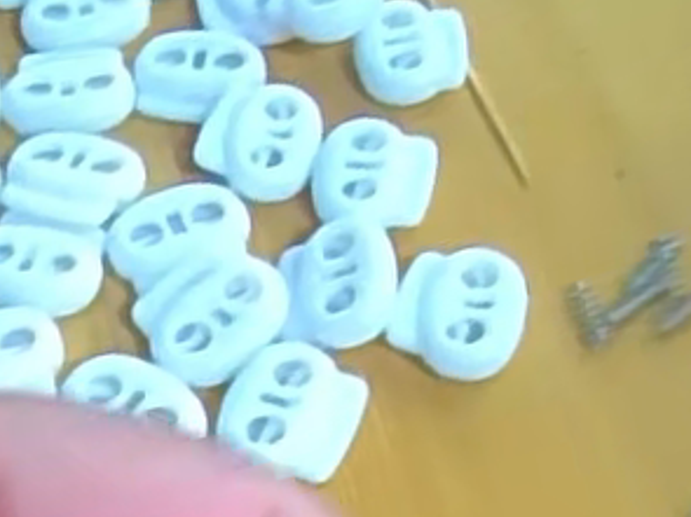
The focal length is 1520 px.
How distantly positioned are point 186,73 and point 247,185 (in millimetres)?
27

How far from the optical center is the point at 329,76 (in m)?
0.264

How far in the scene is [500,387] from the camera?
22.0 centimetres

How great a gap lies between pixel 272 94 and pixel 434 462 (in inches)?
2.75

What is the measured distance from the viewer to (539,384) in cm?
22.1

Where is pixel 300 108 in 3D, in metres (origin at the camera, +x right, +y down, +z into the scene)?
(-0.007, -0.024, 0.247)

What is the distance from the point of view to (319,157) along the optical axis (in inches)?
9.50

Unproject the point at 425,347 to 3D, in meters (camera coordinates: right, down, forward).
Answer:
(0.012, 0.013, 0.221)

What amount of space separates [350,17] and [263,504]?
15.6cm

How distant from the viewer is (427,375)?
0.222m

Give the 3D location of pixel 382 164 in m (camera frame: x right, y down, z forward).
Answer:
(0.006, -0.015, 0.241)

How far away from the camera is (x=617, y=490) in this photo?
0.692 ft

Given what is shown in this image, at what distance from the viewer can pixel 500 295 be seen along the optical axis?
0.731ft

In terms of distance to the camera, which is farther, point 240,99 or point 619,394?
point 240,99

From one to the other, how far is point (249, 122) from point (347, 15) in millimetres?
27

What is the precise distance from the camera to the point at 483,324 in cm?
22.0

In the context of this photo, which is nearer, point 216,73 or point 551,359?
point 551,359

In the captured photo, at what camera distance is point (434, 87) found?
0.255 m

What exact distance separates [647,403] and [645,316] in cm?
1.4

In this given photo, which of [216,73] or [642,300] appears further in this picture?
[216,73]

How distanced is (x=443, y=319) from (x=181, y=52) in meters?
0.071
